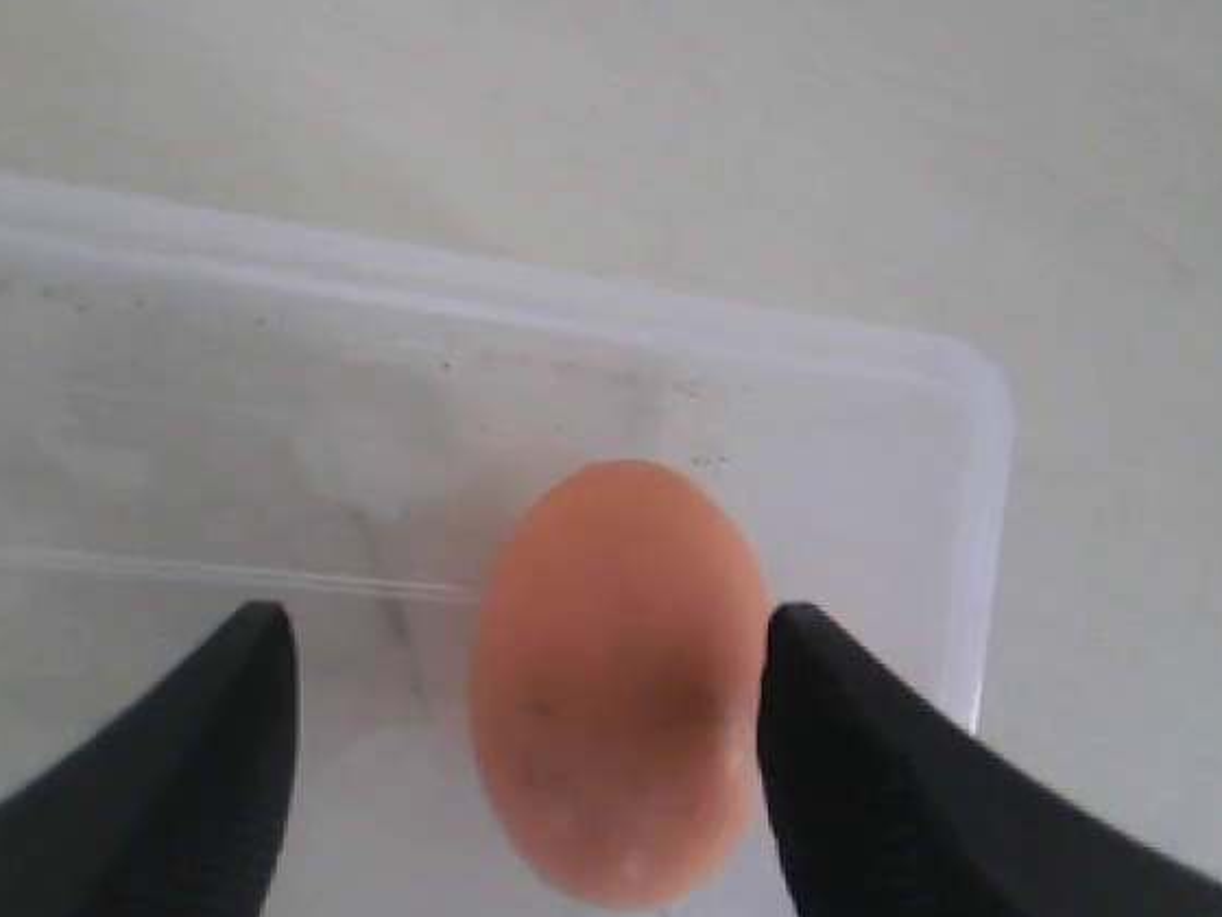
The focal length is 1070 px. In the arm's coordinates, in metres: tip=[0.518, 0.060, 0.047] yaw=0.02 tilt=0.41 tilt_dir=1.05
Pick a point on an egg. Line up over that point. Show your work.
Egg: at (618, 677)
Going straight down, the gripper lands at: (518, 648)
Gap right in the image ≈ 0.011 m
Gap up in the image ≈ -0.002 m
Image right, in the arm's axes = (cos(yaw), sin(yaw)) = (cos(0.02), sin(0.02)) = (1.000, 0.020)
Image up, in the arm's axes = (-sin(yaw), cos(yaw)) = (-0.020, 1.000)
Move = gap right × image right + gap up × image up = 0.011 × (1.000, 0.020) + (-0.002) × (-0.020, 1.000) = (0.011, -0.002) m
Goal = tip + move = (0.518, 0.060) + (0.011, -0.002) = (0.529, 0.058) m
Distance to move = √(0.011² + (-0.002)²) = 0.011 m
Lined up to begin with (within 0.02 m)? 0.011 < 0.02, so yes
